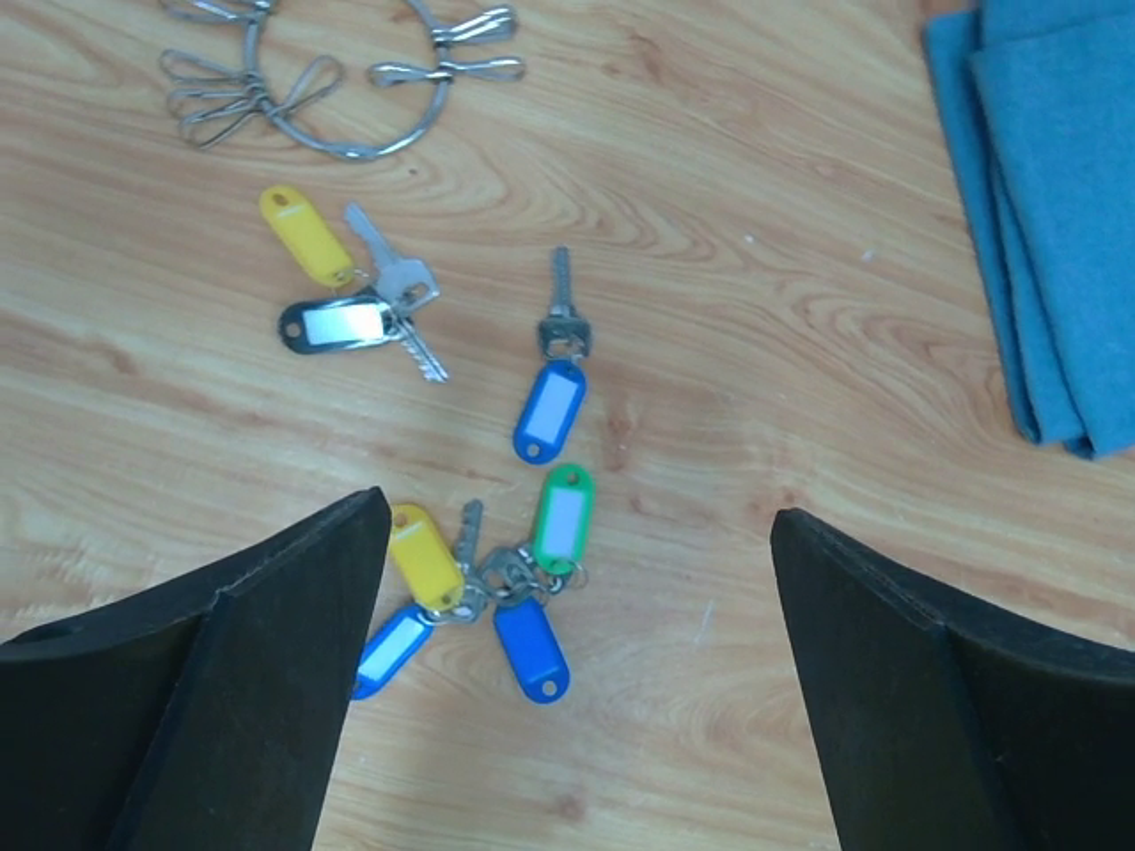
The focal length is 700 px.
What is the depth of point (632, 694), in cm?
32.1
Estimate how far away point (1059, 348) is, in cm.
35.2
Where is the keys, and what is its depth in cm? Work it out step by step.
Position in the image: (426, 555)
Edge pixels: (393, 508), (451, 606)
Size in the image = √((451 − 393)² + (606 − 508)²) = 114 px
Real size ≈ 4.9 cm
Distance = focal length × real size ÷ size in the image = 700 × 4.9 ÷ 114 = 30.1 cm
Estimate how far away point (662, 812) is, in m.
0.323
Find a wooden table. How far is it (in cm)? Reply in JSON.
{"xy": [798, 355], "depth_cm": 34.1}
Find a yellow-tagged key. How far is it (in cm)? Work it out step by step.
Position in the image: (305, 234)
Edge pixels: (270, 188), (344, 286)
Size in the image = √((344 − 270)² + (286 − 188)²) = 123 px
Real size ≈ 5.0 cm
Distance = focal length × real size ÷ size in the image = 700 × 5.0 ÷ 123 = 28.5 cm
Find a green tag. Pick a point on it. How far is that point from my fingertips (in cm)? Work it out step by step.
Where the fingertips would meet: at (575, 518), depth ≈ 14.9 cm
Green tag: at (563, 518), depth ≈ 30.9 cm
Forward = object depth − fingertip depth = 30.9 − 14.9 = 16.0 cm
Right of the fingertips ≈ -0.6 cm
Down from the fingertips ≈ 2.0 cm
Distance = √(forward² + right² + down²) = √(16.0² + (-0.6)² + 2.0²) = 16.1 cm
